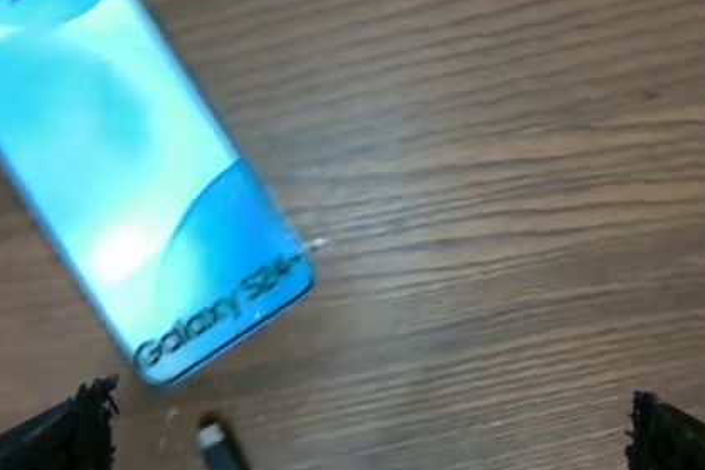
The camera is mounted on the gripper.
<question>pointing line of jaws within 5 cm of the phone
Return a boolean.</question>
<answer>false</answer>
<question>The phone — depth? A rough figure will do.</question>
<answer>20 cm</answer>
